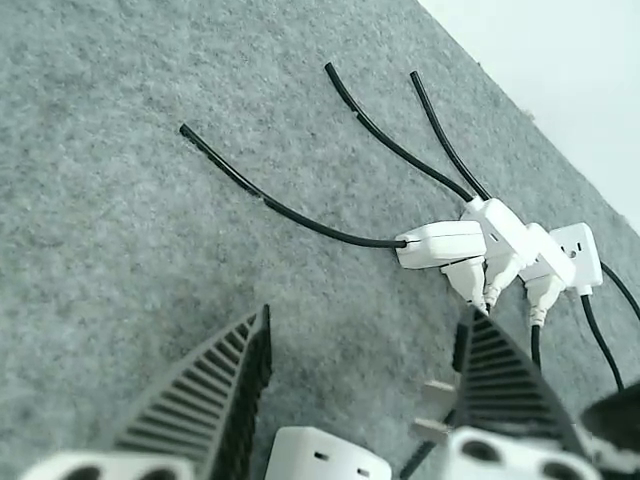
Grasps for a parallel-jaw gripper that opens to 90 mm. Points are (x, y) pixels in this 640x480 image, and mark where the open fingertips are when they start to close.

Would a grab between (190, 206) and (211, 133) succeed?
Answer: No

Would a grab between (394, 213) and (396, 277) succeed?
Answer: Yes

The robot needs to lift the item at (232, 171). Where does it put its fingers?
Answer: [[385, 199], [448, 307]]

